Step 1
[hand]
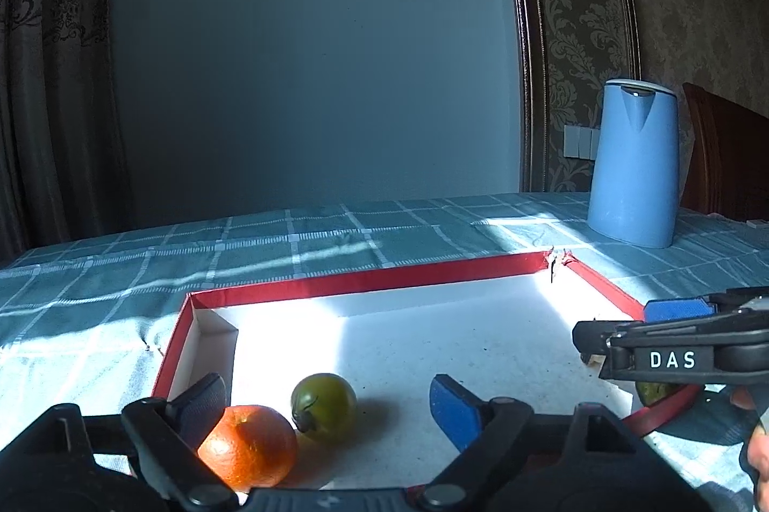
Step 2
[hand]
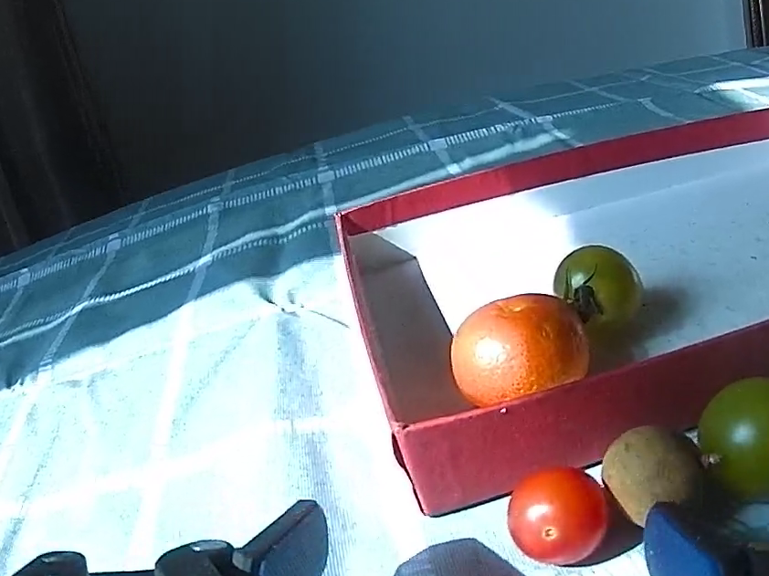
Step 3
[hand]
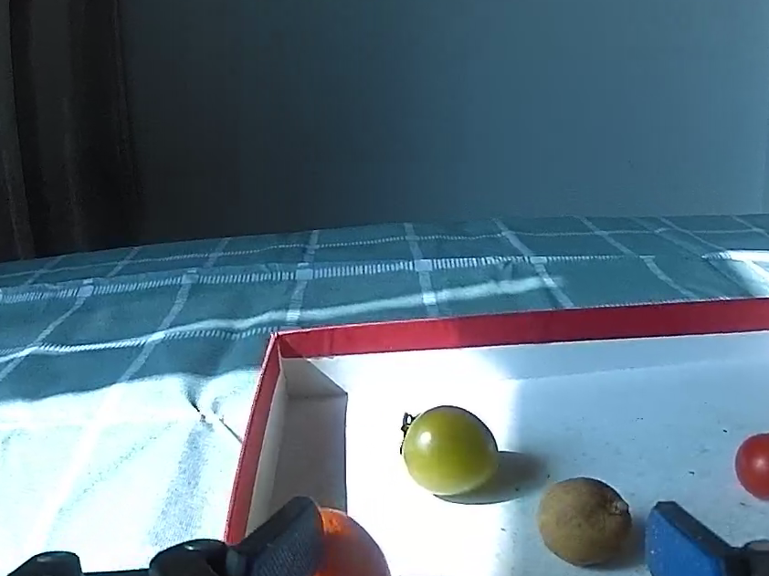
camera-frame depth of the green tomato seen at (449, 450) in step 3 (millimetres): 242
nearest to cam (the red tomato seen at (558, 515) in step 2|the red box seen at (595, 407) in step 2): red tomato
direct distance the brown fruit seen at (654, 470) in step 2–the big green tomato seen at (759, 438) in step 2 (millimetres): 29
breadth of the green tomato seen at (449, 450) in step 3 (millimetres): 35
